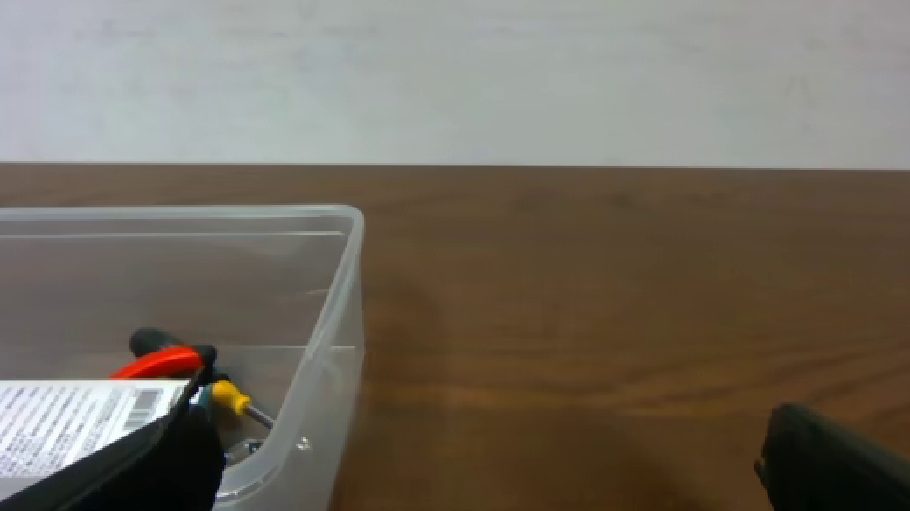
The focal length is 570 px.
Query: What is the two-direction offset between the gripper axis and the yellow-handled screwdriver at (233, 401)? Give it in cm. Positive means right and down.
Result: -14.1, 13.7
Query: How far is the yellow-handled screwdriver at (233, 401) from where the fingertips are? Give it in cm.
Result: 26.3
